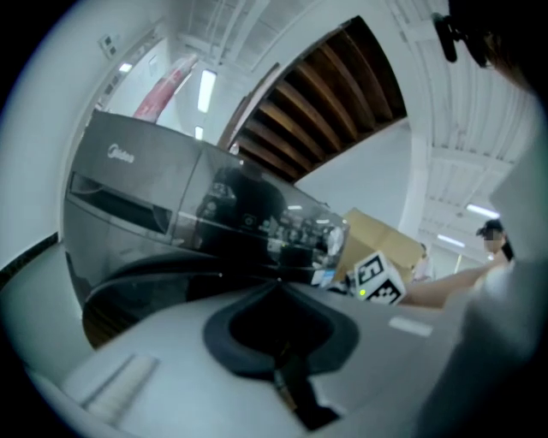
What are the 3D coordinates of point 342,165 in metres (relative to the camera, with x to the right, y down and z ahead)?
(0.935, -0.752, 1.606)

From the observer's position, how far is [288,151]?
164.8cm

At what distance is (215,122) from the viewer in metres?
2.51

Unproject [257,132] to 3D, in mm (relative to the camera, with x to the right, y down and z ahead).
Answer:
(-212, -1038, 1352)

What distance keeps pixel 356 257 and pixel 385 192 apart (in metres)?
1.00

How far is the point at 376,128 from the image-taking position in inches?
45.73

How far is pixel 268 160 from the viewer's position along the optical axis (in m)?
1.77

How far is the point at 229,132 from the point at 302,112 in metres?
1.03

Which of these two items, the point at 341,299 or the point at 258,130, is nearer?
the point at 341,299

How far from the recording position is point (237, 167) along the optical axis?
0.15 metres

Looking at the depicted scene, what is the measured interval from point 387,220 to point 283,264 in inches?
57.08

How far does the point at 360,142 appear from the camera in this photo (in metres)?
1.38

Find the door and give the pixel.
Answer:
(155,275)

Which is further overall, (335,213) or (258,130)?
(258,130)

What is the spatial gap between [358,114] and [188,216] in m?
1.89

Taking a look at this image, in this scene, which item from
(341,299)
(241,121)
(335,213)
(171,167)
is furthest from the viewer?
(241,121)

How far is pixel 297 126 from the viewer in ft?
4.42

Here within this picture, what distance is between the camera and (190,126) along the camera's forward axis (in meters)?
2.70
